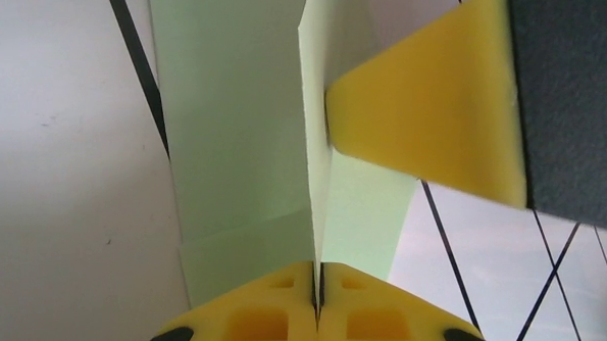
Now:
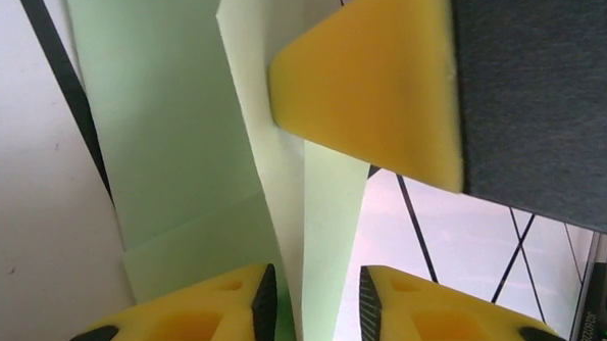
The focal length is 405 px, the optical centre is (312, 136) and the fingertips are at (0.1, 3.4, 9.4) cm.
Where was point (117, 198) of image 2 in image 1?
[178, 188]
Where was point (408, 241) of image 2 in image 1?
[445, 275]
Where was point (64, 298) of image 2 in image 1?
[140, 271]
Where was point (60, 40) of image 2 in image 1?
[140, 41]
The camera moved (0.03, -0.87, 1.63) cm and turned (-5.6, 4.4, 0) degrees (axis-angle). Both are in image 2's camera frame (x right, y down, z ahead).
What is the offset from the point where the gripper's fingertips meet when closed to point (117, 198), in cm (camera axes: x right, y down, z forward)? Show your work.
Same point in image 1: (178, 188)
Lens distortion: small
Corrected for the turn = (178, 188) rotated by (5.6, -4.4, 0) degrees = (144, 149)
Disparity in y = 149 - 198 = -49 px
Pixels from centre = 149 - 136 = 13 px
Depth = (focal length · move down - pixels from centre · move ahead) / disparity = (405 · (-0.87) - 13 · 1.63) / (-49) = (-352.35 - 21.19) / (-49) = -373.54 / (-49) = 7.6 cm
Right of the camera = (x - centre x) · depth / focal length = (117 - 312) · 7.6 / 405 = -3.7 cm
Down from the camera = (y - centre y) · depth / focal length = (198 - 136) · 7.6 / 405 = 1.2 cm
From the fingertips = (right, down, depth) - fingertips = (-3.7, 1.2, 7.6) - (0.1, 3.4, 9.4) = (-3.8, -2.2, -1.8) cm
Is that point where the fingertips would close? no
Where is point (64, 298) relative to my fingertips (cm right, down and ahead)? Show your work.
Same point in image 1: (140, 271)
Lens distortion: small
Corrected for the turn = (140, 271) rotated by (5.6, -4.4, 0) degrees = (107, 232)
Disparity in y = 232 - 298 = -66 px
Pixels from centre = 232 - 136 = 96 px
Depth = (focal length · move down - pixels from centre · move ahead) / disparity = (405 · (-0.87) - 96 · 1.63) / (-66) = (-352.35 - 156.48) / (-66) = -508.83 / (-66) = 7.7 cm
Right of the camera = (x - centre x) · depth / focal length = (64 - 312) · 7.7 / 405 = -4.7 cm
Down from the camera = (y - centre y) · depth / focal length = (298 - 136) · 7.7 / 405 = 3.1 cm
From the fingertips = (right, down, depth) - fingertips = (-4.7, 3.1, 7.7) - (0.1, 3.4, 9.4) = (-4.8, -0.3, -1.7) cm
Is that point where the fingertips would close? maybe
